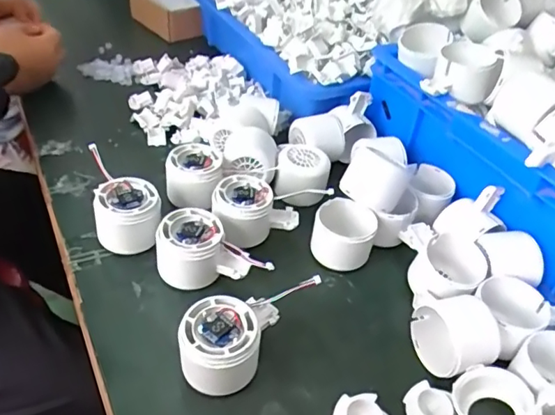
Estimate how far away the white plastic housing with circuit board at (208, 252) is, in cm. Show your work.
Edge pixels: (157, 265), (274, 266)
Real span ≈ 10.6 cm
Span in the image = √((274 - 157)² + (266 - 265)²) = 117 px
Focal length ≈ 520 px
Depth = focal length · real span / span in the image = 520 · 10.6 / 117 = 47.1 cm
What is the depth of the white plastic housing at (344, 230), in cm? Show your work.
Edge pixels: (343, 197), (343, 272)
Real span ≈ 7.3 cm
Span in the image = 272 - 197 = 75 px
Depth = focal length · real span / span in the image = 520 · 7.3 / 75 = 50.6 cm
